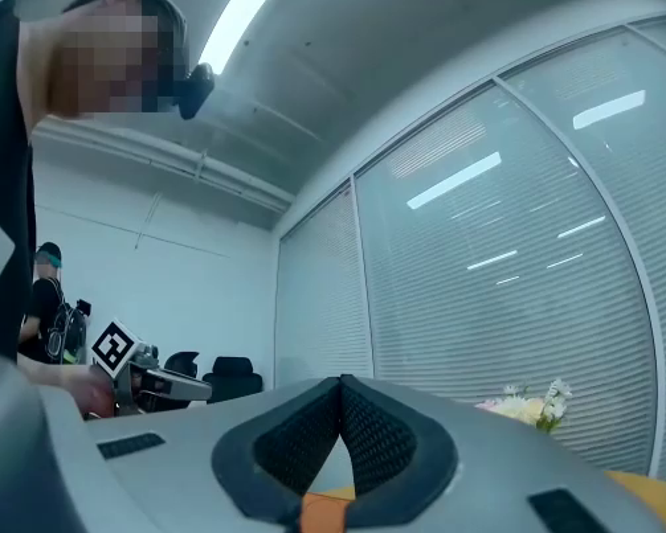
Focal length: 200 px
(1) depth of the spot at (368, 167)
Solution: 1.32 m
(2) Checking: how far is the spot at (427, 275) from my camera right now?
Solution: 0.82 m
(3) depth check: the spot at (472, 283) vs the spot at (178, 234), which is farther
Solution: The spot at (178, 234)
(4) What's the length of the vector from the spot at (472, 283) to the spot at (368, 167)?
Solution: 1.04 m
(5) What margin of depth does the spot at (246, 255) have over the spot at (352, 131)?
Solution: 0.48 m
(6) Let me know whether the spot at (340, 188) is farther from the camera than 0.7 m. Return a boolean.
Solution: True
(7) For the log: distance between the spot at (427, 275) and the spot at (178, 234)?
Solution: 2.14 m
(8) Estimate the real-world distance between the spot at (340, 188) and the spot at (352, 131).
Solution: 0.60 m
